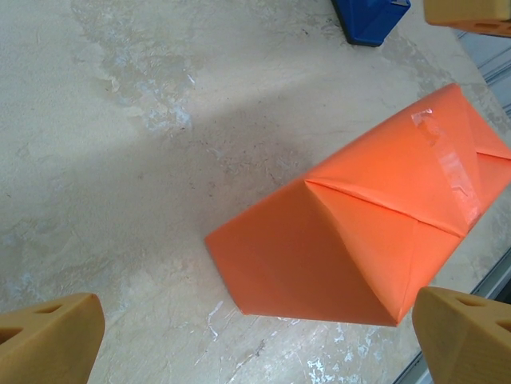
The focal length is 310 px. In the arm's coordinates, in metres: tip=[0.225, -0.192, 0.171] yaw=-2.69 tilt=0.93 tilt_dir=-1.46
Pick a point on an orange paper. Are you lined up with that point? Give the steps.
Orange paper: at (375, 199)
Spot straight below the gripper: (166, 312)
Error right in the picture ≈ 0.057 m
Error up in the picture ≈ 0.045 m
Picture right, in the arm's axes = (cos(yaw), sin(yaw)) = (cos(-2.69), sin(-2.69)) = (-0.900, -0.436)
Picture up, in the arm's axes = (-sin(yaw), cos(yaw)) = (0.436, -0.900)
Move = error right × picture right + error up × picture up = 0.057 × (-0.900, -0.436) + 0.045 × (0.436, -0.900) = (-0.032, -0.065) m
New position = tip + move = (0.225, -0.192) + (-0.032, -0.065) = (0.193, -0.257) m
Length of the move = √((-0.032)² + (-0.065)²) = 0.072 m
Lined up (within 0.02 m)? 0.072 ≥ 0.02, so no
